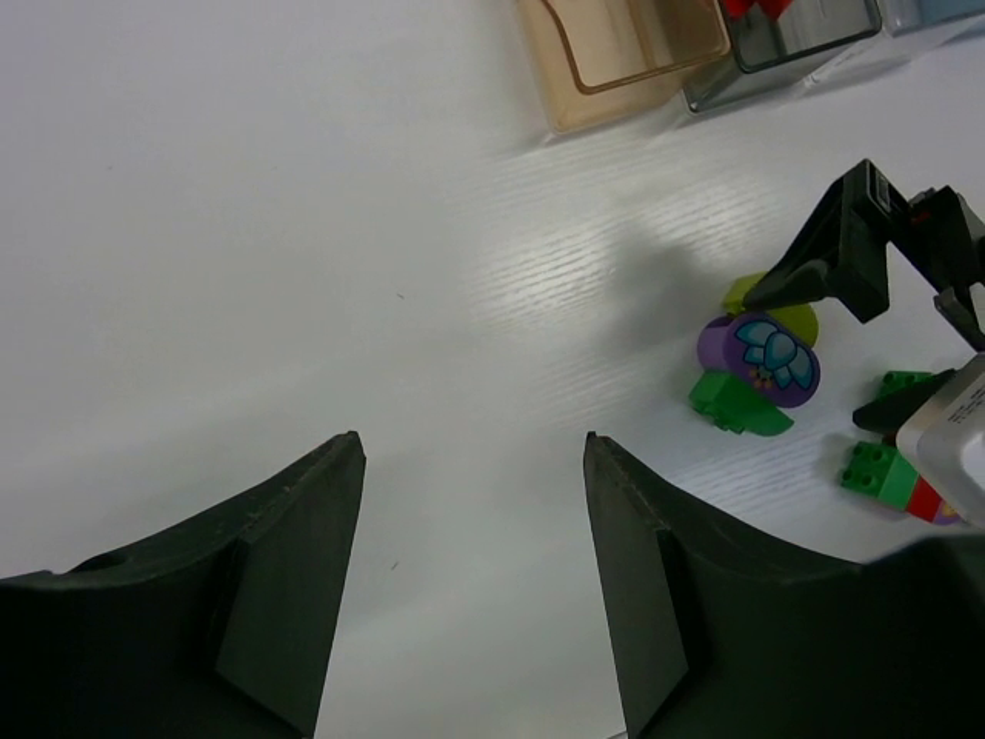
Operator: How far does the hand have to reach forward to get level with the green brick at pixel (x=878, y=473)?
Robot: 9.4cm
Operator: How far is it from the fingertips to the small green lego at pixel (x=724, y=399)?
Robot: 22.2cm
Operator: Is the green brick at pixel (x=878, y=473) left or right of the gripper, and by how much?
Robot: right 22.8cm
